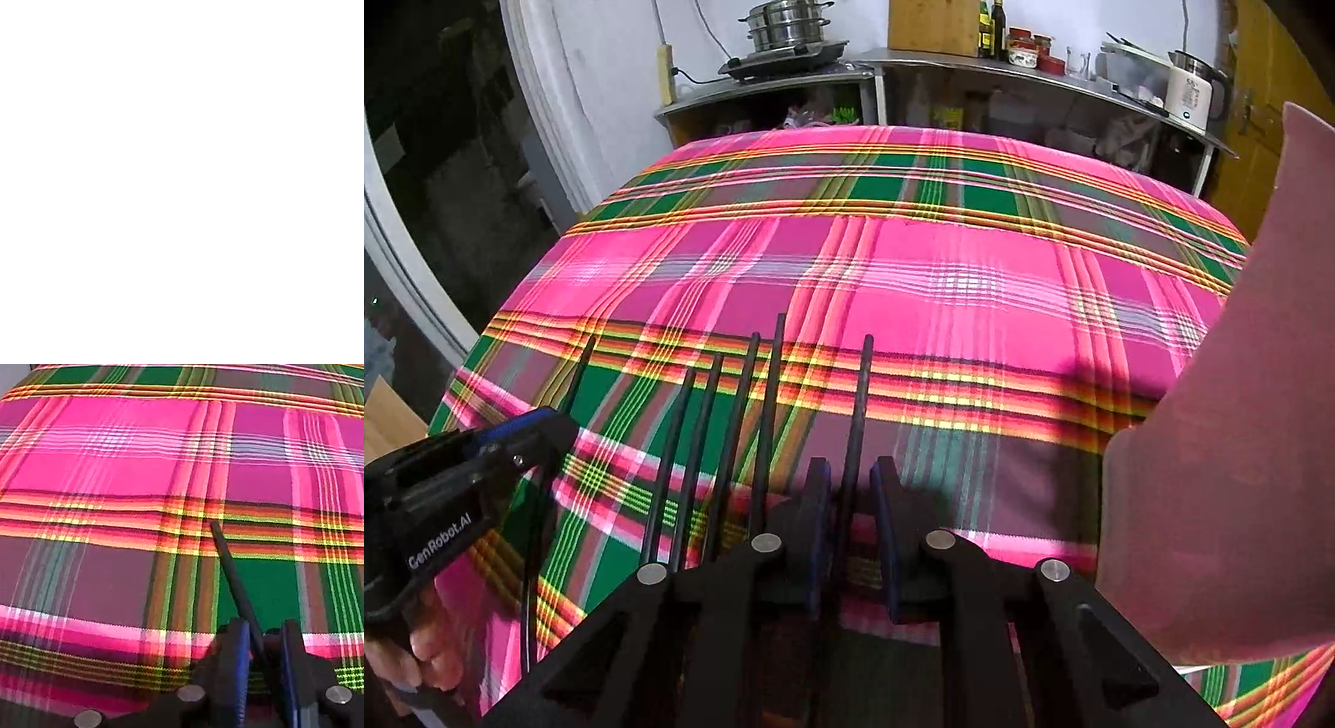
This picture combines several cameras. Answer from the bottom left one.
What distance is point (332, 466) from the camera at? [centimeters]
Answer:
around 18.5 cm
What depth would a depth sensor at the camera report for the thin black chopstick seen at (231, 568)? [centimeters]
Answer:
around 14.5 cm
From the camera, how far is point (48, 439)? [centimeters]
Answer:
around 20.6 cm
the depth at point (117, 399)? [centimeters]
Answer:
around 23.5 cm
